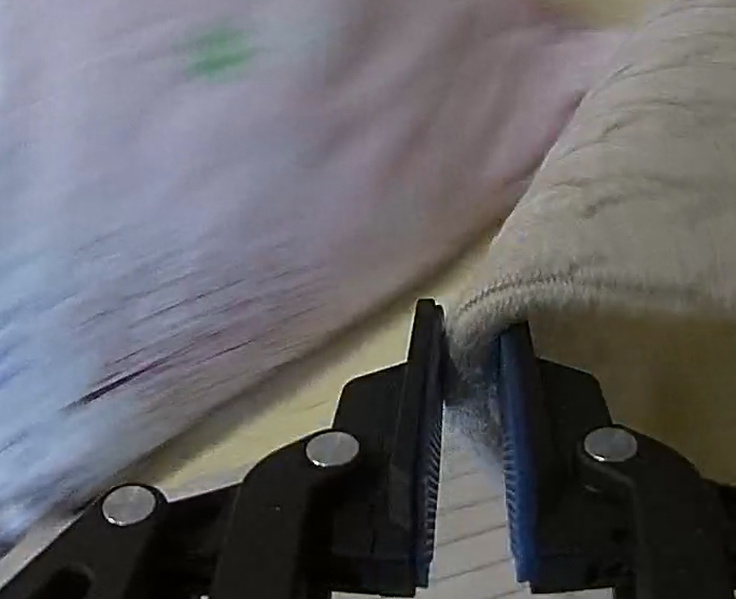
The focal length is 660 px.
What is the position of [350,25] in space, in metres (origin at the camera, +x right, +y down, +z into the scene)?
(-0.009, -0.103, 0.237)

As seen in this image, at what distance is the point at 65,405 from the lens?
0.979ft

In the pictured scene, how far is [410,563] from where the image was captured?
0.07 meters

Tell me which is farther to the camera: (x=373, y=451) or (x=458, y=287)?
(x=458, y=287)

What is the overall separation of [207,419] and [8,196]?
141mm

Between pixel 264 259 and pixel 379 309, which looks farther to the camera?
pixel 379 309

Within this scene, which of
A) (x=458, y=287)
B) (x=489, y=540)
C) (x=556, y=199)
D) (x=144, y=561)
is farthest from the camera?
(x=458, y=287)

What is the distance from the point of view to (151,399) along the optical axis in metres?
0.30

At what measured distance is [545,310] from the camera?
12.0cm

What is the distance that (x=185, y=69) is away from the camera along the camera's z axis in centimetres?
23.4

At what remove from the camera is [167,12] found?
0.747 ft

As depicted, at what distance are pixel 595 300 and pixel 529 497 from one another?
54 mm

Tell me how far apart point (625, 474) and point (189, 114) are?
21.2 centimetres

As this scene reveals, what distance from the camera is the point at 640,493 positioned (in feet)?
0.24

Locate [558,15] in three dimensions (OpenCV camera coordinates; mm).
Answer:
(96, -143, 305)

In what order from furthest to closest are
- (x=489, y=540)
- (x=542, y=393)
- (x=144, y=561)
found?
(x=489, y=540), (x=542, y=393), (x=144, y=561)

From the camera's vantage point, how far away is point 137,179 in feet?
0.81

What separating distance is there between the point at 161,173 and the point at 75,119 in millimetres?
43

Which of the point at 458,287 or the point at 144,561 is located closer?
the point at 144,561

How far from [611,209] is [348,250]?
152 mm

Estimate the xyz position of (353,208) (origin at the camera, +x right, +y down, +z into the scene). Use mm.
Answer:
(-6, -35, 259)

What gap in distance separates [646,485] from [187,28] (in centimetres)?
22.4

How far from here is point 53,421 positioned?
0.30 metres
